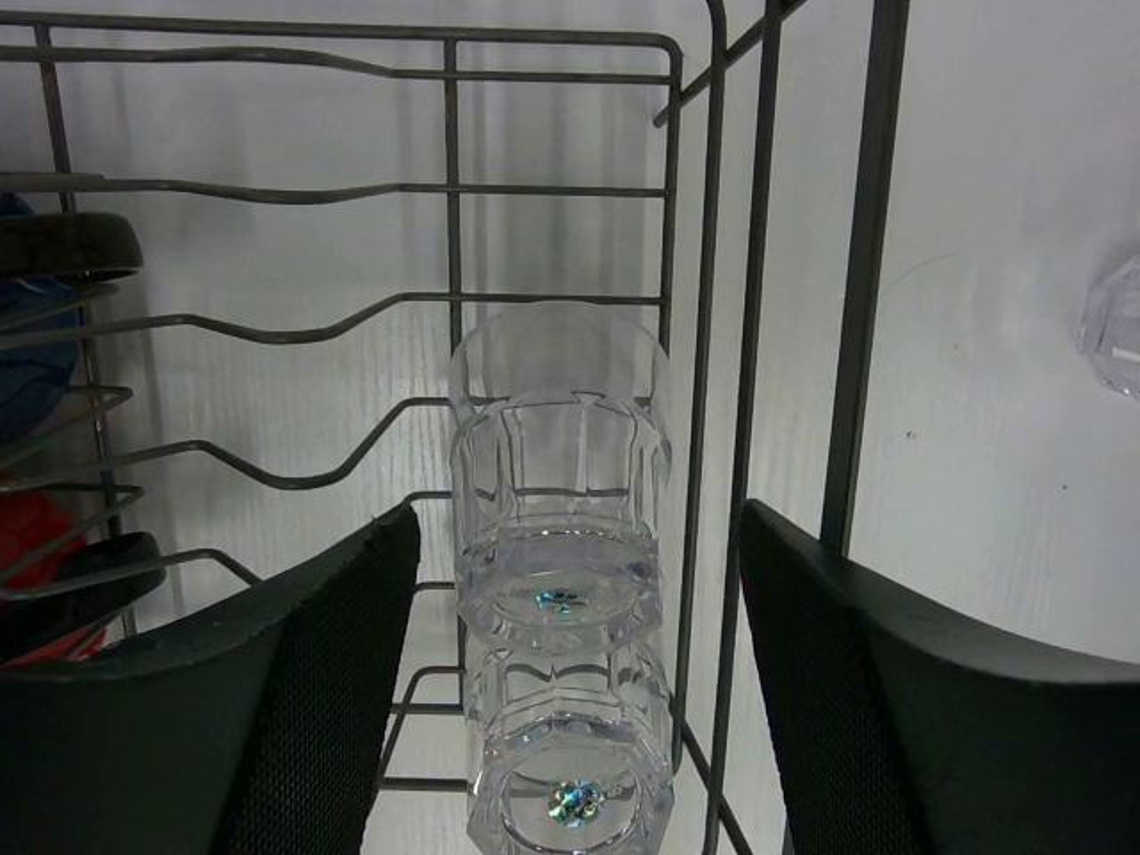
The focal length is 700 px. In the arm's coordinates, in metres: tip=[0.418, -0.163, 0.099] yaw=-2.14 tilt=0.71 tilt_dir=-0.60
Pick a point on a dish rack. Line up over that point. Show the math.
Dish rack: at (97, 476)
Spot straight below the gripper: (571, 512)
Gap right in the picture ≈ -0.154 m
Gap up in the picture ≈ -0.010 m (as if seen from straight overhead; perspective puts the point's pixel above the landing spot)
Picture right, in the arm's axes = (cos(yaw), sin(yaw)) = (cos(-2.14), sin(-2.14)) = (-0.539, -0.842)
Picture up, in the arm's axes = (-sin(yaw), cos(yaw)) = (0.842, -0.539)
Move = gap right × picture right + gap up × picture up = -0.154 × (-0.539, -0.842) + (-0.010) × (0.842, -0.539) = (0.075, 0.135) m
Target = tip + move = (0.418, -0.163) + (0.075, 0.135) = (0.493, -0.028) m
Distance to move = √(0.075² + 0.135²) = 0.154 m
Already lined up (within 0.02 m)? 0.154 ≥ 0.02, so no
